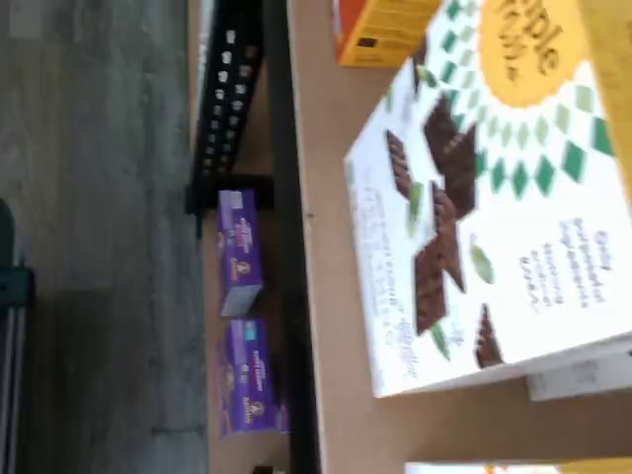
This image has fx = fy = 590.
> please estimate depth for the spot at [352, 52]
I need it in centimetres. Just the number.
37.0
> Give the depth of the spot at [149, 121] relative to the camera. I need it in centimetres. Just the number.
116.3
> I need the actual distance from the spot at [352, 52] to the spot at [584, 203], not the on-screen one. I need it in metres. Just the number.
0.242
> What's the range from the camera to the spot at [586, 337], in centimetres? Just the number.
16.2
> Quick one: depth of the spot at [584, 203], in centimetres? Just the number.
16.1
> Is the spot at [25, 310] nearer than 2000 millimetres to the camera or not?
Yes.
